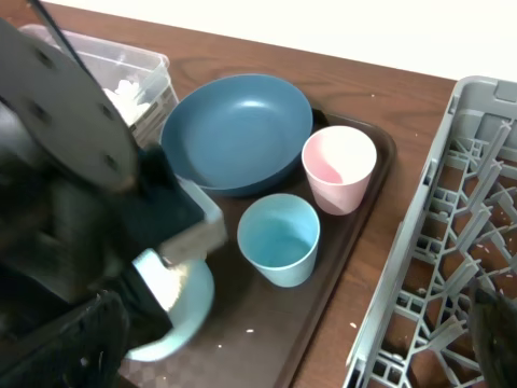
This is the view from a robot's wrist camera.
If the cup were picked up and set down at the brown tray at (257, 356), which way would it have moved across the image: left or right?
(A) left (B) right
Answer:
A
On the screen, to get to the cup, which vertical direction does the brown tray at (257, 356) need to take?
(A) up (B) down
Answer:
A
